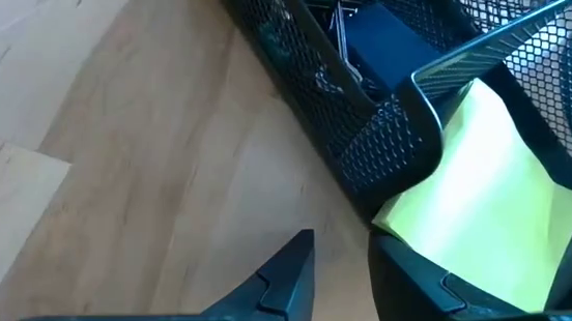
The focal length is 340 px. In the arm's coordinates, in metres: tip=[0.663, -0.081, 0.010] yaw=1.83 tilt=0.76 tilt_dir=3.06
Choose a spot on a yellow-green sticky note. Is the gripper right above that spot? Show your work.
Yellow-green sticky note: at (488, 217)
Spot straight below the gripper: (336, 247)
Gap right in the image: about 0.054 m
Gap up in the image: about 0.012 m
Image right, in the arm's axes = (cos(yaw), sin(yaw)) = (cos(1.83), sin(1.83)) = (-0.256, 0.967)
Image up, in the arm's axes = (-sin(yaw), cos(yaw)) = (-0.967, -0.256)
Move = gap right * image right + gap up * image up = 0.054 * (-0.256, 0.967) + 0.012 * (-0.967, -0.256) = (-0.025, 0.049) m
Goal = tip + move = (0.663, -0.081) + (-0.025, 0.049) = (0.638, -0.032) m
Length of the move = sqrt((-0.025)^2 + 0.049^2) = 0.055 m
Lined up (within 0.02 m)? 0.055 >= 0.02, so no
